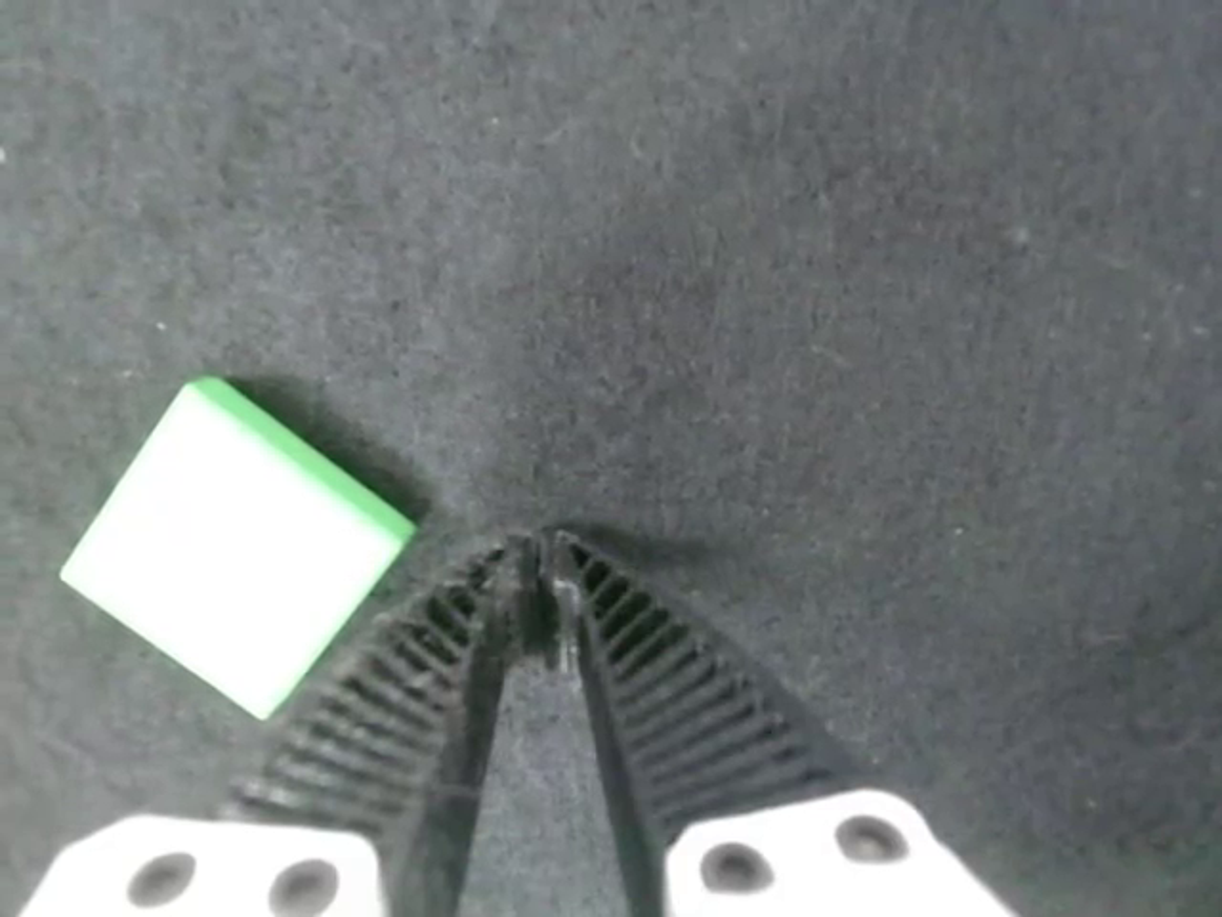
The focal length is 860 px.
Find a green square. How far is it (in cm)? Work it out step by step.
Pixel: (235, 549)
Edges: (129, 469), (340, 627)
Apparent size = sqrt((340 - 129)^2 + (627 - 469)^2) = 264 px
Physical size: about 3.5 cm
Distance from the camera = focal length * physical size / apparent size = 860 * 3.5 / 264 = 11.4 cm
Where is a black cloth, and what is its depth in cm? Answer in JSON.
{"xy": [821, 300], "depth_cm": 11.5}
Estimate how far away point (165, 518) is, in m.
0.117
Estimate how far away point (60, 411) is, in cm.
12.5
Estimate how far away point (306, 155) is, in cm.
11.5
